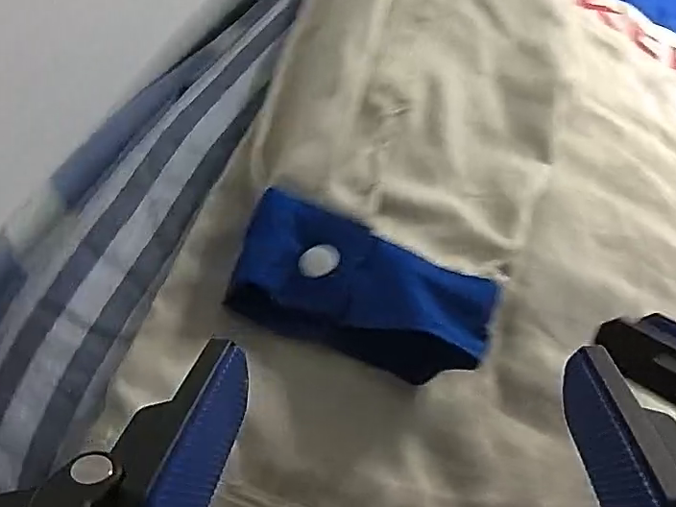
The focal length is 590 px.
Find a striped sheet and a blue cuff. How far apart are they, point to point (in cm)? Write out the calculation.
Striped sheet: at (92, 286), depth: about 19.0 cm
Blue cuff: at (358, 295), depth: about 20.7 cm
Gap in the image plane: about 9.7 cm
Depth gap = 20.7 - 19.0 = 1.7 cm
Distance = sqrt(gap in the image plane^2 + depth gap^2) = sqrt(9.7^2 + 1.7^2) = 9.8 cm
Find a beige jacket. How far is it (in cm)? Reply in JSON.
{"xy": [589, 220], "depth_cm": 32.4}
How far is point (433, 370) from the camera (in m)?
0.212
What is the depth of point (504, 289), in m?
0.266
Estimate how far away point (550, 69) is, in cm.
37.5
